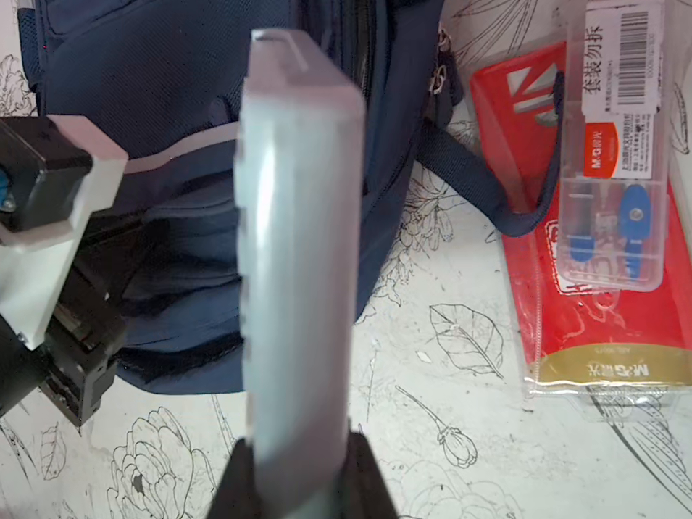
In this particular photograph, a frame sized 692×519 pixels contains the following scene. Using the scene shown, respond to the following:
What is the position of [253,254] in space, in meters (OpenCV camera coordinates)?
(-0.012, -0.001, 0.064)

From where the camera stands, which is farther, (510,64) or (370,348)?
(370,348)

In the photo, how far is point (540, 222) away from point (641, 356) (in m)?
0.073

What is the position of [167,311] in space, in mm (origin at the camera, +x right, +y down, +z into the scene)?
(-110, 28, 294)

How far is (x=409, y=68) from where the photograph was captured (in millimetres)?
245

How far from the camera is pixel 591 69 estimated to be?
233 mm

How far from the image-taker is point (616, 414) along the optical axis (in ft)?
0.888

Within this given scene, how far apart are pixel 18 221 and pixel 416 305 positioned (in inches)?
8.53

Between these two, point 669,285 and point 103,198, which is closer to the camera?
point 103,198

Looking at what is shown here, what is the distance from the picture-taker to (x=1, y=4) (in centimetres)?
47.5

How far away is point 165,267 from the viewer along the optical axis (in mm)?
292

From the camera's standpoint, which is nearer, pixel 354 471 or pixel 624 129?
pixel 354 471

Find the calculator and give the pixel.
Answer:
[298,213]

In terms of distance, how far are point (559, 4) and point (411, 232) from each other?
140mm

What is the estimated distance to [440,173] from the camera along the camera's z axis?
0.284 metres

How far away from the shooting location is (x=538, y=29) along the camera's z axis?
10.32 inches

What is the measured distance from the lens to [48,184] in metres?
0.162

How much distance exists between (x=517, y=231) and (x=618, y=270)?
0.159 feet
